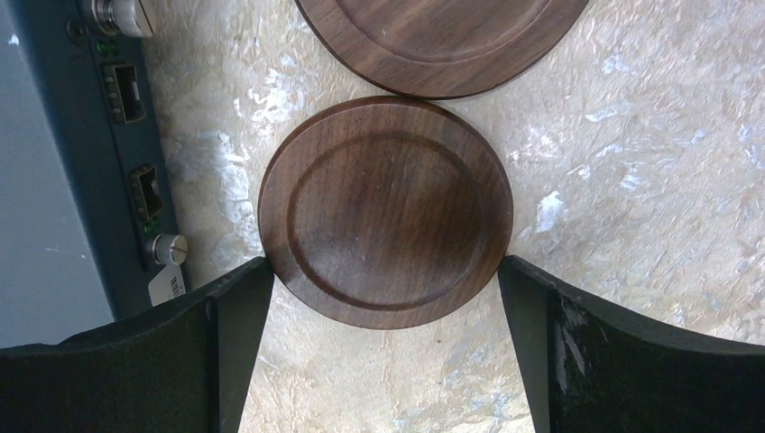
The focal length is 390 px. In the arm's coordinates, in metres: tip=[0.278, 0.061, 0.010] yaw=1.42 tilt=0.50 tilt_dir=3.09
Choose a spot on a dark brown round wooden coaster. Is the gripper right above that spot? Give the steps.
Dark brown round wooden coaster: pixel (386, 203)
Where the gripper would land: (385, 262)
Gap right in the image ≈ 0.001 m
Gap up in the image ≈ 0.027 m
Image right, in the arm's axes = (cos(yaw), sin(yaw)) = (cos(1.42), sin(1.42)) = (0.150, 0.989)
Image up, in the arm's axes = (-sin(yaw), cos(yaw)) = (-0.989, 0.150)
Move = gap right × image right + gap up × image up = 0.001 × (0.150, 0.989) + 0.027 × (-0.989, 0.150) = (-0.027, 0.005) m
Target = tip + move = (0.278, 0.061) + (-0.027, 0.005) = (0.251, 0.066) m
Length of the move = √((-0.027)² + 0.005²) = 0.027 m
Lined up (within 0.02 m)? 0.027 ≥ 0.02, so no
